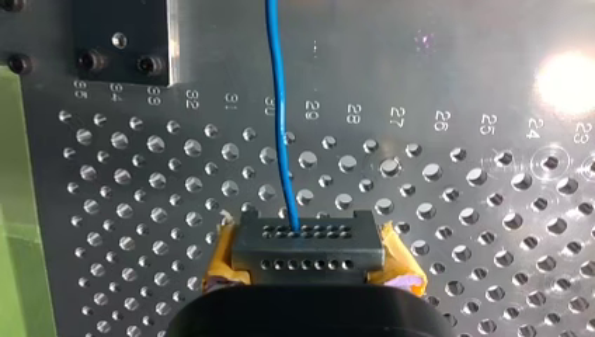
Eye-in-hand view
Input: If I'm looking through this camera, how far away is the spot at (365,228)? Reply in plain English.
Output: It's about 12.2 cm away.
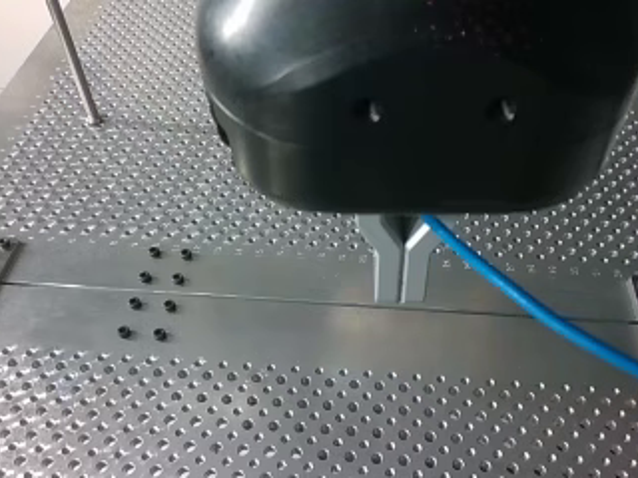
Input: If I'm looking through this camera, how far away is the spot at (198,403)? Reply in plain English.
Output: It's about 47.9 cm away.
